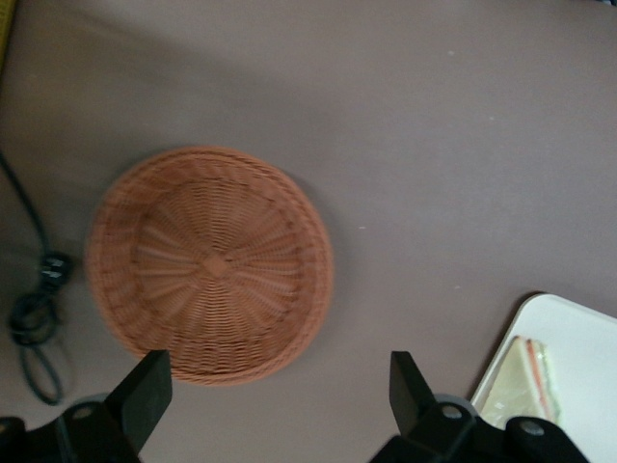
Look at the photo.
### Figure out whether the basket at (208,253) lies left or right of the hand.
left

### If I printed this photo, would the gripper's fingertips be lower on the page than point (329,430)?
no

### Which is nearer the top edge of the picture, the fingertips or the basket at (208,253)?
the basket at (208,253)

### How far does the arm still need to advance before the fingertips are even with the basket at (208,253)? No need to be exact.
13 in

